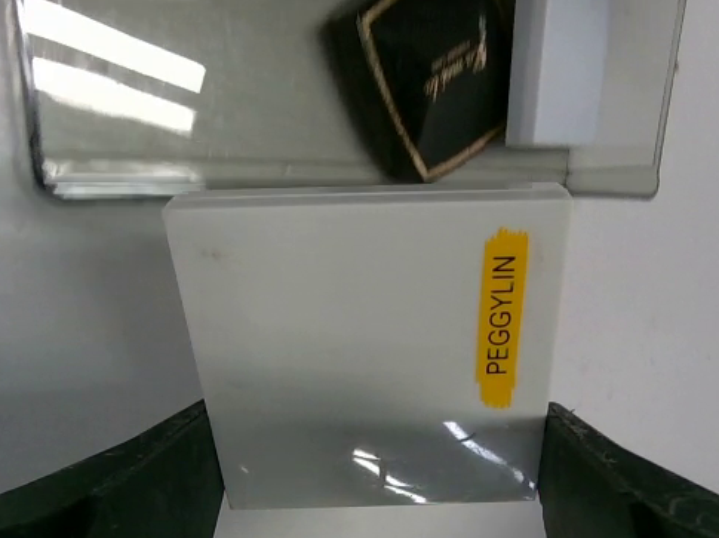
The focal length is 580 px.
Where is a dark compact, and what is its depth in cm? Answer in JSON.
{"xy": [418, 52], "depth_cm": 19.8}
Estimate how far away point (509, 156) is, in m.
0.269
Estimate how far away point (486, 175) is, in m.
0.264
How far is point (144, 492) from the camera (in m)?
0.102
